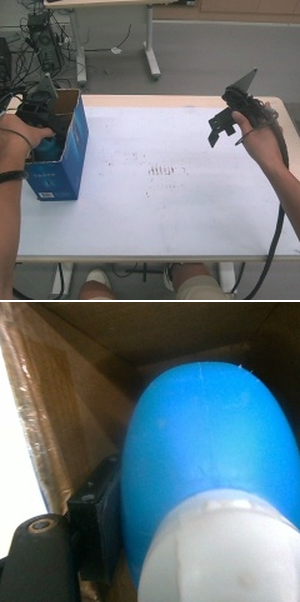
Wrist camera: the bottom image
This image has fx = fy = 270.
The z-distance from the camera to the blue bottle at (x=212, y=438) is 2.8 in.
Ranking pixel (x=61, y=393) and pixel (x=99, y=512) by depth, the farther comes out as pixel (x=61, y=393).
Out of pixel (x=69, y=402) and pixel (x=181, y=480), closest to the camera is pixel (x=181, y=480).
